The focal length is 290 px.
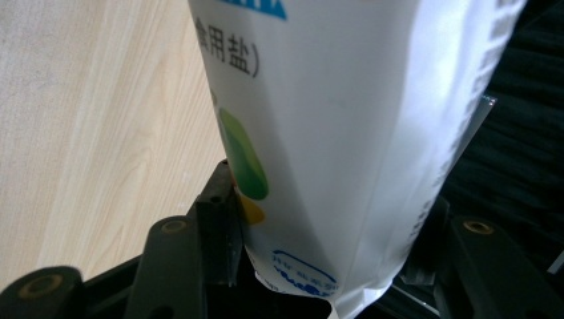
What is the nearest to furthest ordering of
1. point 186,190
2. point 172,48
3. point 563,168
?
point 172,48, point 186,190, point 563,168

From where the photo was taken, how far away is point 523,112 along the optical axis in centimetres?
140.1

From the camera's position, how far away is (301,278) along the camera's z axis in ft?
0.268

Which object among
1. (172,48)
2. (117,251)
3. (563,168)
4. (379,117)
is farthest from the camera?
(563,168)

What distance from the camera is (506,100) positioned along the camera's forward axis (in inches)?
55.39

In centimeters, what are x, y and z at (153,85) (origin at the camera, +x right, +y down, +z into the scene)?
(-9.6, -5.6, 21.6)

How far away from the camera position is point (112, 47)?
173 millimetres

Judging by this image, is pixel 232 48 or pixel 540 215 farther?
pixel 540 215

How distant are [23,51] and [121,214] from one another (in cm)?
15.5

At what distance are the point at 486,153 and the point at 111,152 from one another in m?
1.741

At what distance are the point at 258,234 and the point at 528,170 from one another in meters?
1.872

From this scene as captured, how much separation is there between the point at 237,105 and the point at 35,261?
0.744ft

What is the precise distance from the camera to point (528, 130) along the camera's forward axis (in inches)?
55.66

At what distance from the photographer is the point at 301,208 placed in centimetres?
6.7

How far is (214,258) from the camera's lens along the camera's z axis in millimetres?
76

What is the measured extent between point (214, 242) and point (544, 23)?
6.079ft

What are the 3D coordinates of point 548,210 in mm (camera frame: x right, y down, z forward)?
(1387, 262, 1485)

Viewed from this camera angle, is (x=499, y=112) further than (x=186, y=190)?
Yes

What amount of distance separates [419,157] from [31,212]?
0.222 m

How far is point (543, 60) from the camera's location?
133.9 cm

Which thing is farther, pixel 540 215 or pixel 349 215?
pixel 540 215

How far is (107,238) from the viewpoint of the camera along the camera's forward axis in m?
0.250

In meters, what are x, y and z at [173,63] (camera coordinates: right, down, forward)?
(-0.083, -0.075, 0.223)
